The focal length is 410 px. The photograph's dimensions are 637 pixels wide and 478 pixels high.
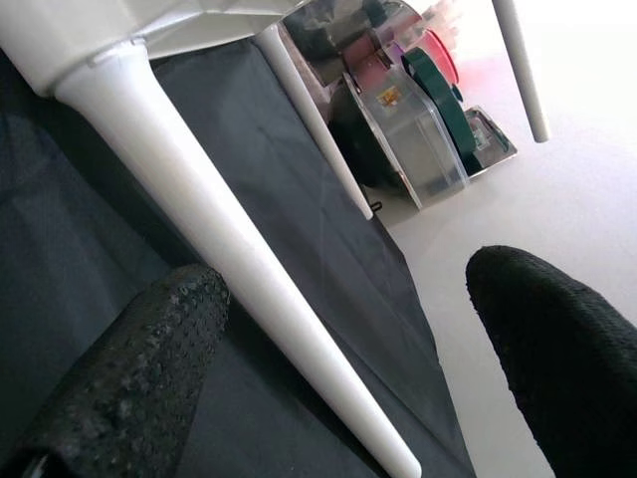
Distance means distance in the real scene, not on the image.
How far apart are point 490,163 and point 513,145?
0.259ft

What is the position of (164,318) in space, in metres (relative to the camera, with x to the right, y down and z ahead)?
(-0.027, 0.014, 0.070)

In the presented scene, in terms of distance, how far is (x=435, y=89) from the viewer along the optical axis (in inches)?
37.49

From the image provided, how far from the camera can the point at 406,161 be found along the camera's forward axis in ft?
3.286

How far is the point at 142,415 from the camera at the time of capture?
0.061 meters

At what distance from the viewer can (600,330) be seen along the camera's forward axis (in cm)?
6.3

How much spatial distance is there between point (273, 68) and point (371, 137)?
40.7 centimetres

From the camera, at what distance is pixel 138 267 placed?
0.177 meters

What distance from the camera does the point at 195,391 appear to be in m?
0.080

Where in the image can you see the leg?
(228, 259)

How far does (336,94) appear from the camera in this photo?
1.032m

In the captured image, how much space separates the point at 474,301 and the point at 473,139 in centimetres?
99.0

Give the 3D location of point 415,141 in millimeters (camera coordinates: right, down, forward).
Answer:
(221, -230, 971)

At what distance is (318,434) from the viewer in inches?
9.91

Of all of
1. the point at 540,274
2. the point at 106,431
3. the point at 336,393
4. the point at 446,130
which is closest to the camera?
the point at 106,431

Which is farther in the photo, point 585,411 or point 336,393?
point 336,393

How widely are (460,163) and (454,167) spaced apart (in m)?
0.017

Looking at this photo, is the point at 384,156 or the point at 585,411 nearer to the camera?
the point at 585,411
